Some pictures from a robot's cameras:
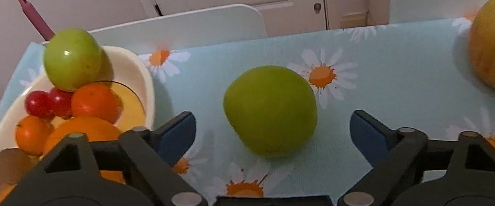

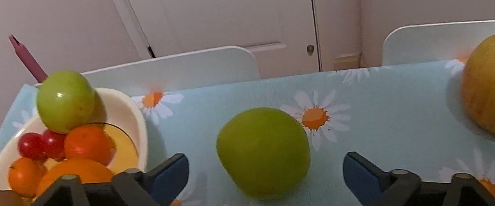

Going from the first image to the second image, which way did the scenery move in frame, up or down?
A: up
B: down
B

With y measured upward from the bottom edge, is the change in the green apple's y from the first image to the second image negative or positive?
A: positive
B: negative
B

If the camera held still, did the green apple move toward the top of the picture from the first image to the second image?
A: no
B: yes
A

